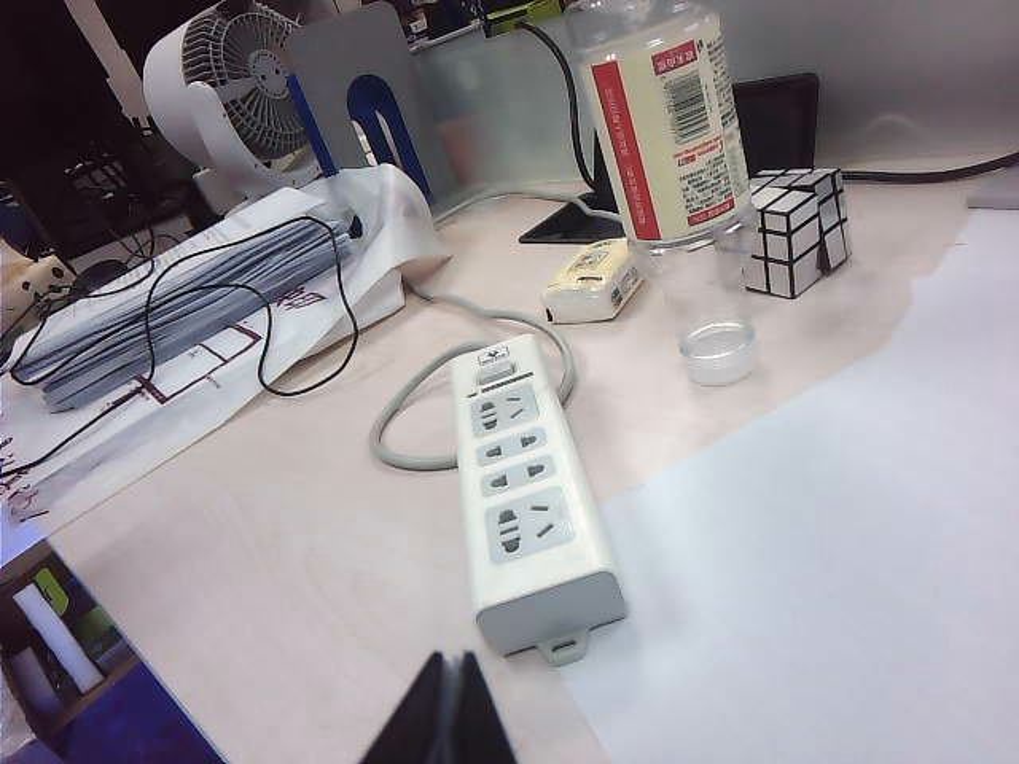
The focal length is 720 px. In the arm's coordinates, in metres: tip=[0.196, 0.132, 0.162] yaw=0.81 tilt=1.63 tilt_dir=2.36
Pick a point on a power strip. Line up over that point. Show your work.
Power strip: pixel (526, 495)
Where the gripper would land: below the picture
Offset right in the picture ≈ -0.027 m
Offset up in the picture ≈ 0.182 m
Picture right, in the arm's axes = (cos(yaw), sin(yaw)) = (cos(0.81), sin(0.81)) = (0.689, 0.724)
Picture up, in the arm's axes = (-sin(yaw), cos(yaw)) = (-0.724, 0.689)
Move = offset right × picture right + offset up × picture up = -0.027 × (0.689, 0.724) + 0.182 × (-0.724, 0.689) = (-0.150, 0.106) m
Goal = tip + move = (0.196, 0.132) + (-0.150, 0.106) = (0.046, 0.238) m
Length of the move = √((-0.150)² + 0.106²) = 0.184 m
Lined up before moving (within 0.02 m)? 0.184 ≥ 0.02, so no
